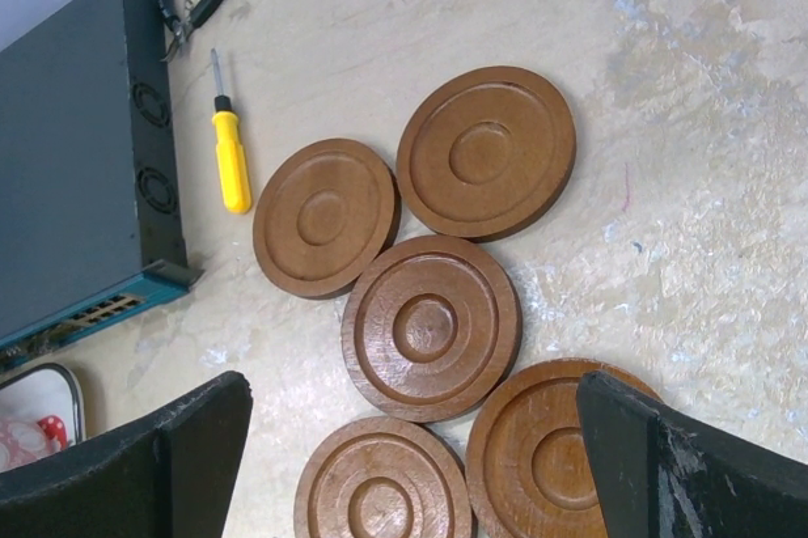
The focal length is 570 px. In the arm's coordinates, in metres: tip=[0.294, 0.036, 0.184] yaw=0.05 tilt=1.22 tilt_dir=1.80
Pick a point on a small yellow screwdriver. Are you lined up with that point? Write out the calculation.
Small yellow screwdriver: at (225, 121)
Where the gripper would land if it went straight down: (556, 434)
Offset right in the picture: about -0.222 m
Offset up in the picture: about 0.236 m
Picture right, in the arm's axes = (cos(yaw), sin(yaw)) = (cos(0.05), sin(0.05)) = (0.999, 0.050)
Picture up, in the arm's axes = (-sin(yaw), cos(yaw)) = (-0.050, 0.999)
Move = offset right * picture right + offset up * picture up = -0.222 * (0.999, 0.050) + 0.236 * (-0.050, 0.999) = (-0.234, 0.225) m
New position = tip + move = (0.294, 0.036) + (-0.234, 0.225) = (0.060, 0.261) m
Distance to move = sqrt((-0.234)^2 + 0.225^2) = 0.325 m
Lined up (within 0.02 m)? 0.325 >= 0.02, so no
